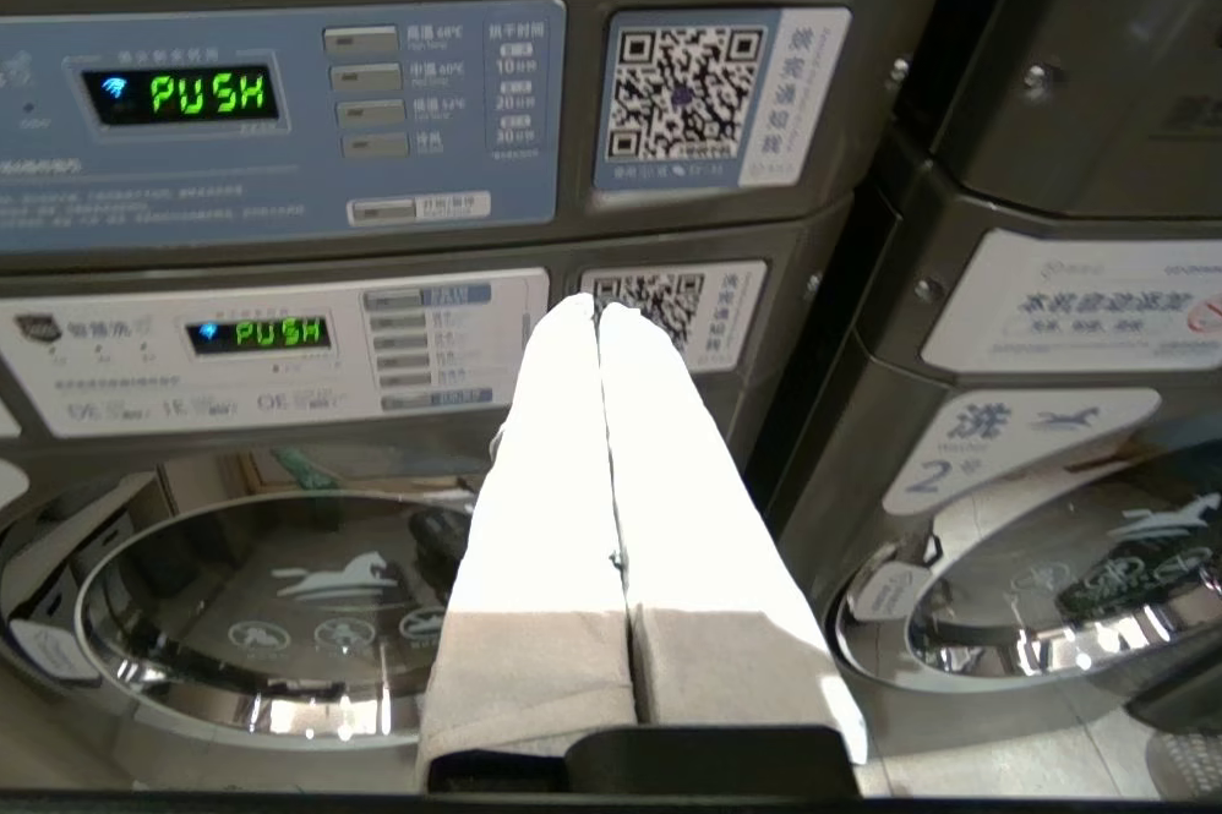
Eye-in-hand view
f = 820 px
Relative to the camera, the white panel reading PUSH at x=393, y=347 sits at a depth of 43.4 centimeters.
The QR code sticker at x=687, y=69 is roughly 6.1 centimeters across.
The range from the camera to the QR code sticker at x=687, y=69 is 33.8 centimeters.
